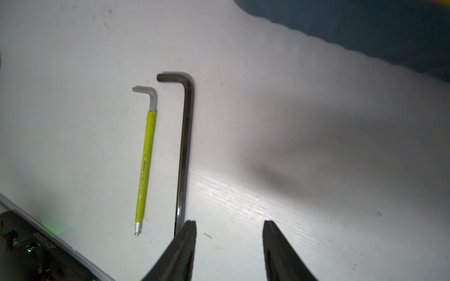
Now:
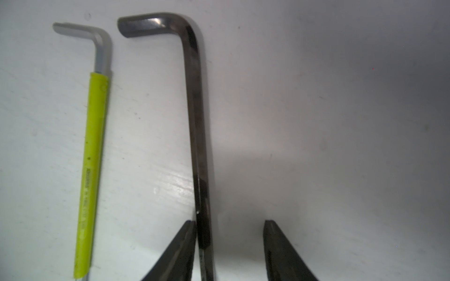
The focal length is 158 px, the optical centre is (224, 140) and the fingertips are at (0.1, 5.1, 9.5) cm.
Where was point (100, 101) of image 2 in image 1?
[151, 125]
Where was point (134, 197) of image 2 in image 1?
[166, 178]
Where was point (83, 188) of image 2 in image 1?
[141, 171]
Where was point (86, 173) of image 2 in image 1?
[143, 163]
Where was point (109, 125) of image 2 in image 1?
[155, 137]
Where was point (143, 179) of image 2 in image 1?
[171, 168]
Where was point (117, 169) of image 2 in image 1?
[158, 162]
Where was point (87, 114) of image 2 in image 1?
[145, 132]
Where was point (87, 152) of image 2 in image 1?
[144, 152]
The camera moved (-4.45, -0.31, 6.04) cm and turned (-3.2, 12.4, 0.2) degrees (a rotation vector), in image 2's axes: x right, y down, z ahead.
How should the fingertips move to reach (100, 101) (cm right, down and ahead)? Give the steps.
Match in image 1: (151, 125)
Lens distortion: small
Corrected for the turn = (151, 125) rotated by (3.2, -12.4, -0.2) degrees = (103, 114)
Disparity in y = 114 − 101 = 13 px
Pixels from centre = 114 − 140 = -26 px
Depth = (focal length × move down − pixels from centre × move ahead) ÷ disparity = (158 × (-0.31) − (-26) × 6.04) ÷ 13 = (-48.98 − (-157.04)) ÷ 13 = 108.06 ÷ 13 = 8.3 cm
Right of the camera ≈ -6.5 cm
Down from the camera ≈ -1.9 cm
Offset = (right, down, depth) − fingertips = (-6.5, -1.9, 8.3) − (0.1, 5.1, 9.5) = (-6.6, -7.0, -1.2) cm
Between the fingers? no
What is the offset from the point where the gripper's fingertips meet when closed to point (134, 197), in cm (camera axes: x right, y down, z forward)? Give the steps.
Match in image 1: (166, 178)
Lens distortion: small
Corrected for the turn = (166, 178) rotated by (3.2, -12.4, -0.2) degrees = (124, 173)
Disparity in y = 173 − 197 = -24 px
Pixels from centre = 173 − 140 = 33 px
Depth = (focal length × move down − pixels from centre × move ahead) ÷ disparity = (158 × (-0.31) − 33 × 6.04) ÷ (-24) = (-48.98 − 199.32) ÷ (-24) = -248.3 ÷ (-24) = 10.3 cm
Right of the camera ≈ -5.9 cm
Down from the camera ≈ 3.5 cm
Offset = (right, down, depth) − fingertips = (-5.9, 3.5, 10.3) − (0.1, 5.1, 9.5) = (-6.0, -1.6, 0.8) cm
Between the fingers? no
